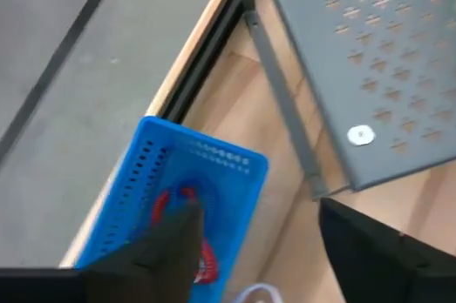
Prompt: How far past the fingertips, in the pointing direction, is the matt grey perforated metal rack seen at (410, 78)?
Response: 3.4 cm

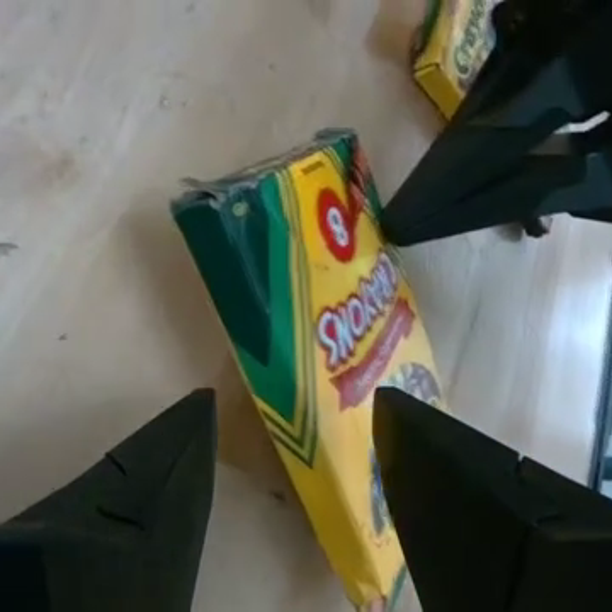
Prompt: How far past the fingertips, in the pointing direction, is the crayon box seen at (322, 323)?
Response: 1.5 cm

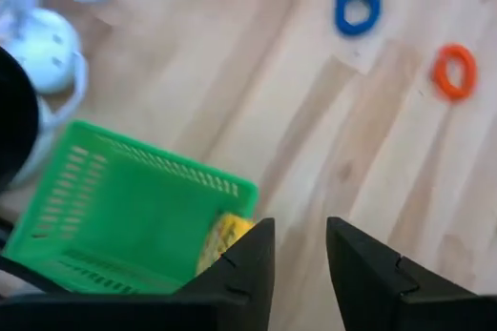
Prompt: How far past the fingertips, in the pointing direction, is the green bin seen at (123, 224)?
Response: 14.4 cm

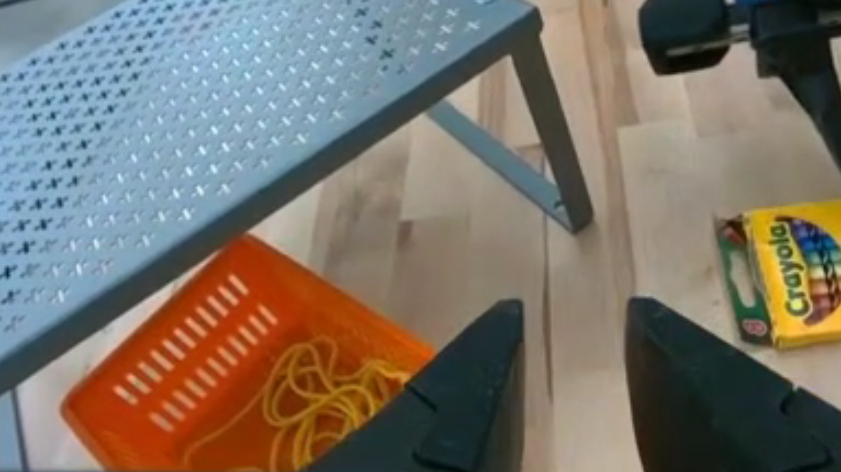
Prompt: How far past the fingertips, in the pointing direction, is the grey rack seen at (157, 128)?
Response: 17.1 cm

